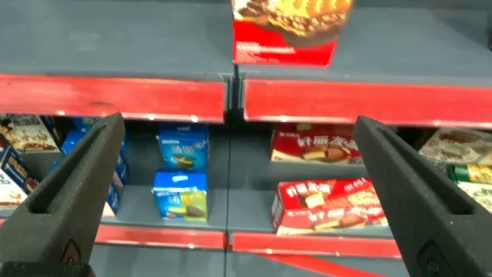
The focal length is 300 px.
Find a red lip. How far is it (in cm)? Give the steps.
Position in the image: (74, 92)
Opposite edges: (76, 115), (77, 77)
Apparent size = √((77 − 76)² + (115 − 77)²) = 38 px
Actual size ≈ 4.1 cm
Distance from the camera = focal length × actual size / apparent size = 300 × 4.1 / 38 = 32.4 cm
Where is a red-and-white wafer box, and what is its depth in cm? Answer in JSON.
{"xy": [291, 14], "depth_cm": 25.1}
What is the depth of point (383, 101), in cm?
28.3
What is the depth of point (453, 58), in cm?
30.2
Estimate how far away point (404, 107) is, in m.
0.285
